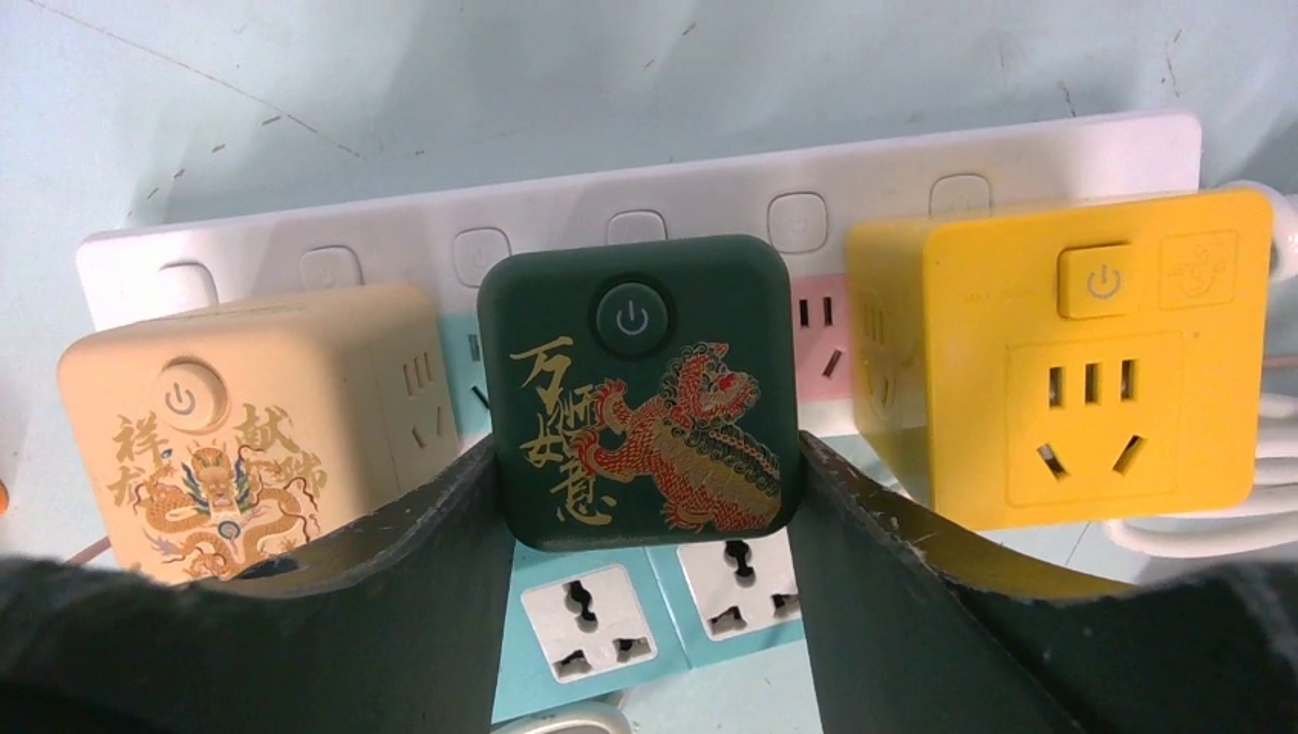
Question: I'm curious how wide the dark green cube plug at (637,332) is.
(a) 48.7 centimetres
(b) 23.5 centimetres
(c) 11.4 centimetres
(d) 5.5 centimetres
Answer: d

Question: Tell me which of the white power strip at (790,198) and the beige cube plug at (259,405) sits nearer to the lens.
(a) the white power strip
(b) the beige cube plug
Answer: b

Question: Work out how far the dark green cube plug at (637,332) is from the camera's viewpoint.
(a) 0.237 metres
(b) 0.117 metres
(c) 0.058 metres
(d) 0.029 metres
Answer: b

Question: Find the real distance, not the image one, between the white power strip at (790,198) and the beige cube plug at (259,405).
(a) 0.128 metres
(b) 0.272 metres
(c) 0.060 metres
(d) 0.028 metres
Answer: a

